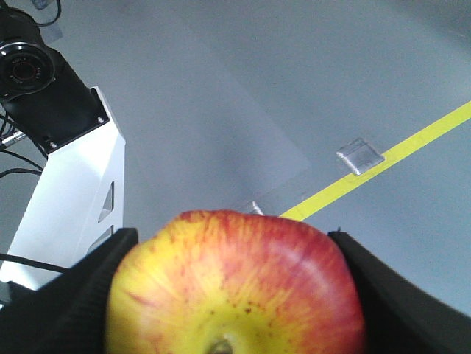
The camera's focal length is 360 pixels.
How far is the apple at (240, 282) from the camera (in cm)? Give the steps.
Physical size ≈ 6.0 cm
Opposite edges: (112, 282), (353, 282)
Size in the image = 353 - 112 = 241 px
Depth = focal length · physical size / size in the image = 360 · 6.0 / 241 = 9.0 cm
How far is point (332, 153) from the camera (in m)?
1.27
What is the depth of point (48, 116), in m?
0.44
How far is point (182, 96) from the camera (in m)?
1.54
